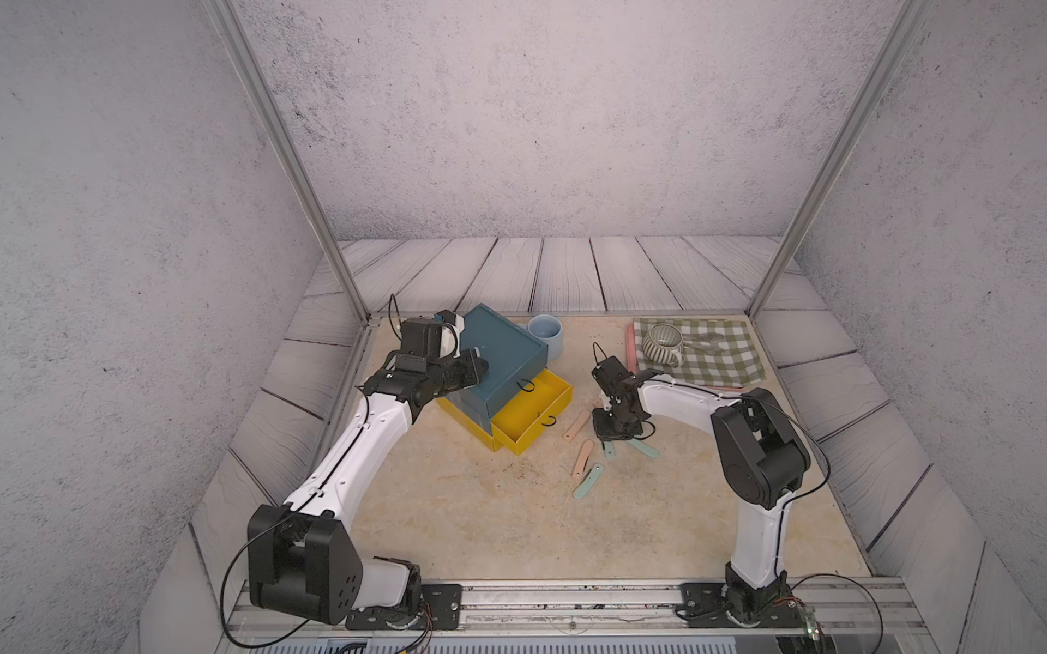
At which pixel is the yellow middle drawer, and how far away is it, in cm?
(529, 420), 84.3 cm
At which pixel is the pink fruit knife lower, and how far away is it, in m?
(585, 450), 0.941 m
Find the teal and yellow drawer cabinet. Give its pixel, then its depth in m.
(507, 407), 0.867 m
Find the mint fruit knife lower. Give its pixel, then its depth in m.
(599, 469), 0.915 m
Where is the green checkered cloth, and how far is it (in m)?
(717, 351), 1.112 m
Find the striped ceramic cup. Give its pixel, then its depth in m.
(663, 343), 1.144 m
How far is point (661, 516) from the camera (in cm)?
85.5
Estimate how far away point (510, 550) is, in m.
0.816
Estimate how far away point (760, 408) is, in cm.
54.1
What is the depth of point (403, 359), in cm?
63.2
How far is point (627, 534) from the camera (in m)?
0.832
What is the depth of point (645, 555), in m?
0.807
